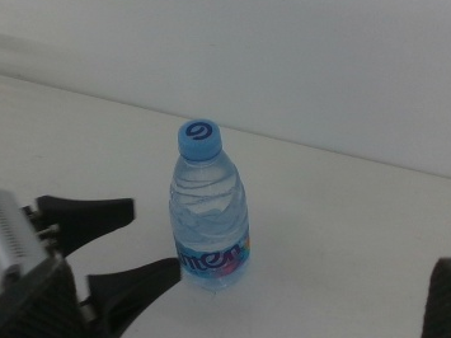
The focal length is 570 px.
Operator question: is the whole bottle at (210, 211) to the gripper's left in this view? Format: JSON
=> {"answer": true}
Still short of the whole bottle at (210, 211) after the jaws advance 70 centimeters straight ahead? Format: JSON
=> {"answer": false}
